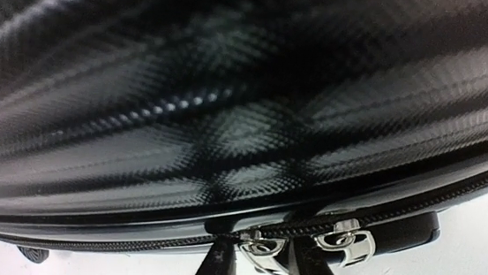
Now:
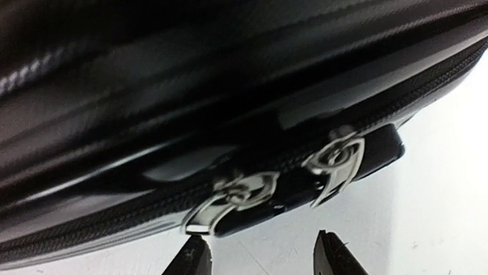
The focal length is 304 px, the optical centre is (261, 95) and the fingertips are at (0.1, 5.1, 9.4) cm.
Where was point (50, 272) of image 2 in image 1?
[137, 258]
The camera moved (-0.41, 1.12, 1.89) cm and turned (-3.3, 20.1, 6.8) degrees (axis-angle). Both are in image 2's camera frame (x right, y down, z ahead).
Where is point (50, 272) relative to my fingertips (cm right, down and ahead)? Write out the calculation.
Same point in image 1: (137, 258)
Lens distortion: too large to triangulate
Depth ≈ 15.5 cm
Right of the camera ≈ -15.0 cm
Down from the camera ≈ 12.6 cm
From the fingertips = (right, down, depth) − fingertips = (-15.0, 12.6, 15.5) − (0.1, 5.1, 9.4) = (-15.1, 7.5, 6.1) cm
Between the fingers? no
